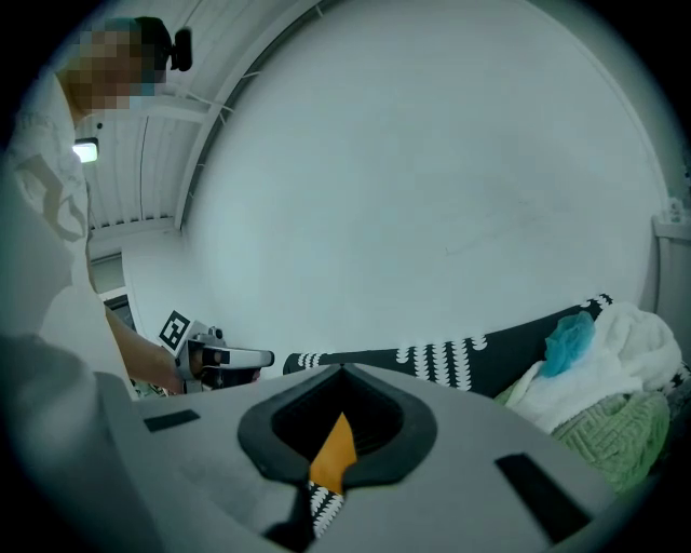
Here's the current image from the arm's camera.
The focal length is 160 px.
What depth does the camera see the point at (231, 365) at?
(A) 7.2 in
(B) 3.3 in

A

Judging from the image, how far is the point at (280, 393) from the point at (231, 365)?
(A) 22.9 in
(B) 4.3 in
(C) 13.1 in
(D) 7.5 in

D

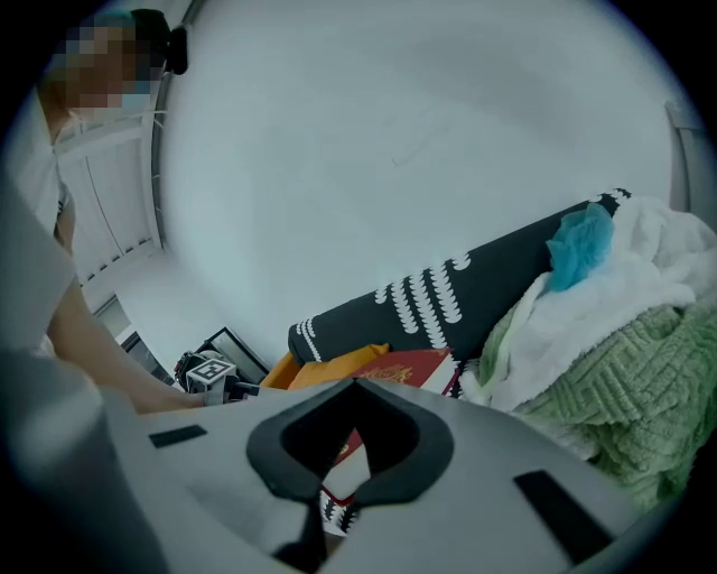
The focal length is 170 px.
What depth does the camera see the point at (397, 407) at?
(A) 2.6 in
(B) 14.5 in
(C) 8.2 in
(D) 4.6 in

A

Judging from the image, how far is the point at (370, 383) from the point at (219, 398)?
(A) 4.1 in
(B) 6.2 in
(C) 9.4 in

C

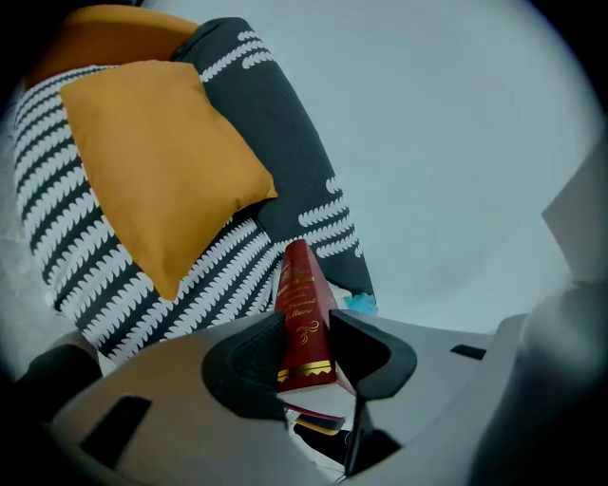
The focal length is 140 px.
What depth does the camera see the point at (312, 364) at?
(A) 2.9 in
(B) 1.9 in

A

Judging from the image, how far is the point at (251, 325) from the point at (334, 171)?
(A) 27.1 in
(B) 8.3 in
(C) 49.1 in
(D) 15.0 in

D

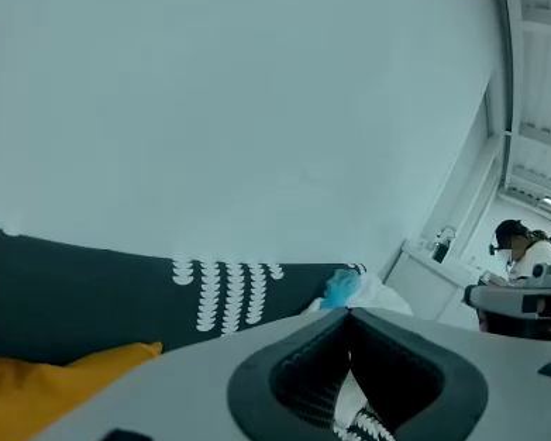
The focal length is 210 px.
What depth does the camera see the point at (157, 295) at?
(A) 23.4 in
(B) 10.8 in
(C) 34.6 in
(D) 15.9 in

D

Judging from the image, how far is the point at (228, 312) from the point at (158, 285)?
(A) 4.0 in
(B) 6.8 in

B

